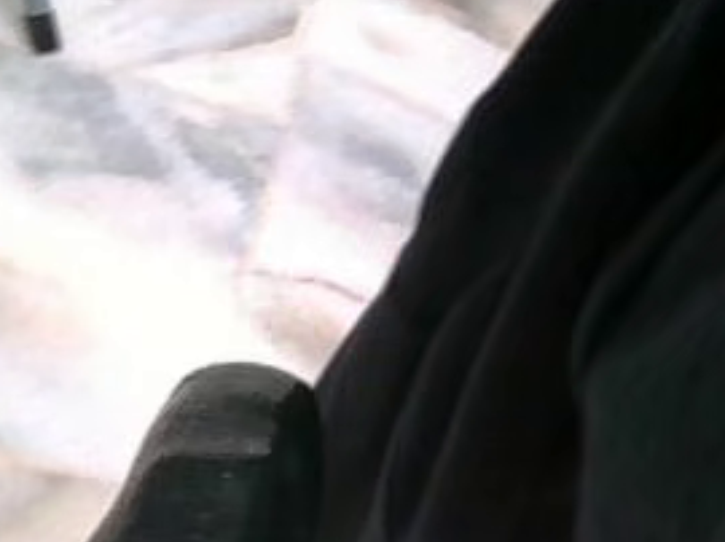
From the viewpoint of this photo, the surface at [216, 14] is 0.997 metres away.
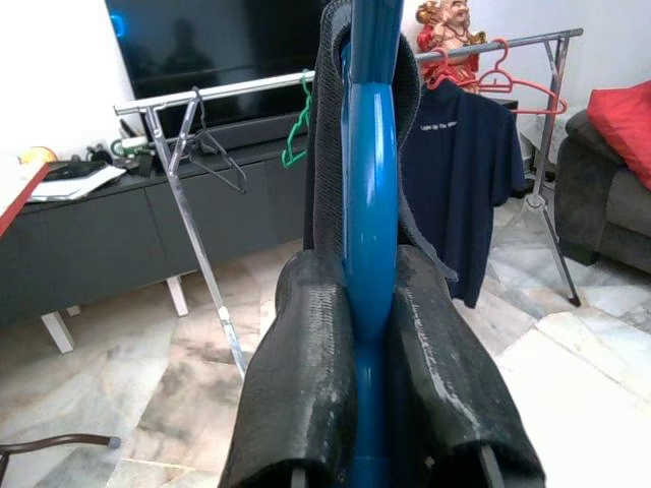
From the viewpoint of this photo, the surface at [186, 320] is 1.460 metres away.
